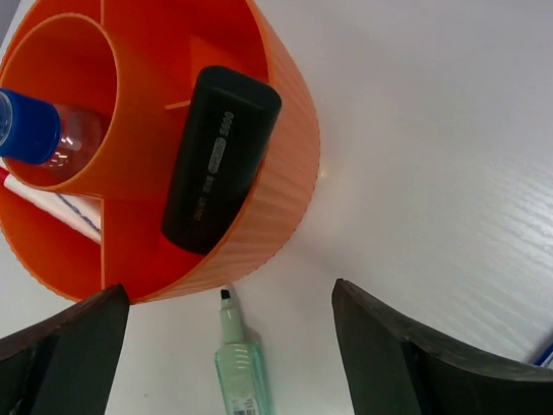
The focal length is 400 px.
[INFO] gripper approach distance the orange cup at (80, 45): 6.9 cm
[INFO] estimated depth of the translucent green marker at (238, 358): 22.0 cm
[INFO] distance, fingertips to the blue-capped bottle at (53, 136): 8.0 cm
[INFO] left/right shift for the orange cup at (80, 45): Left 5.5 cm
